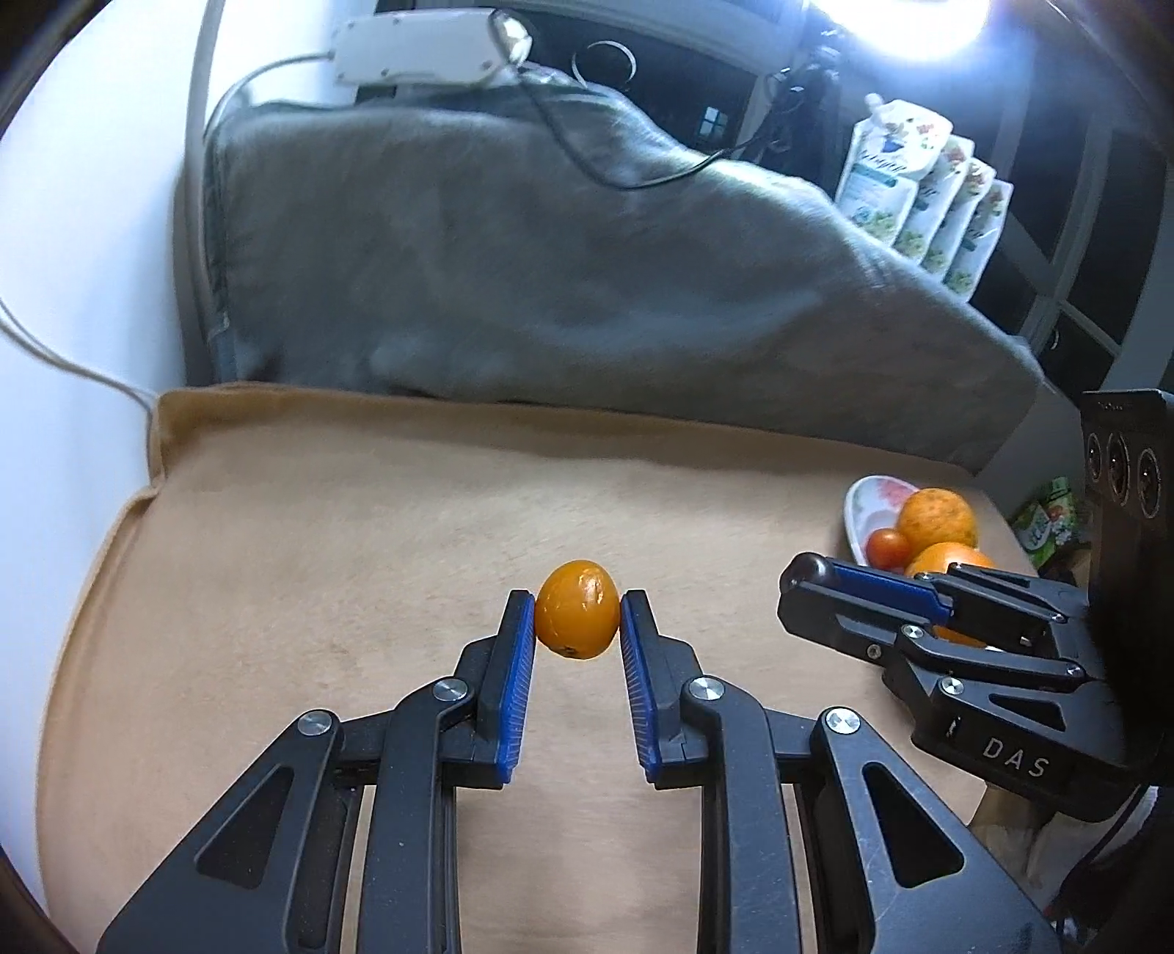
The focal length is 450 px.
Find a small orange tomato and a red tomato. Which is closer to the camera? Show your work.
Small orange tomato: pixel (577, 610), depth ≈ 11.3 cm
Red tomato: pixel (890, 551), depth ≈ 25.9 cm
Compare the depths: 11.3 < 25.9
Closer to the camera: small orange tomato
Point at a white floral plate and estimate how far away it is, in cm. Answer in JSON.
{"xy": [874, 501], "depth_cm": 30.0}
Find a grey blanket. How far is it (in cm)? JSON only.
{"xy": [425, 243], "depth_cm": 21.2}
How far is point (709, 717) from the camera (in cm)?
7.2
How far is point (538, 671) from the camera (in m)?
0.18
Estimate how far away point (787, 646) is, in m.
0.22
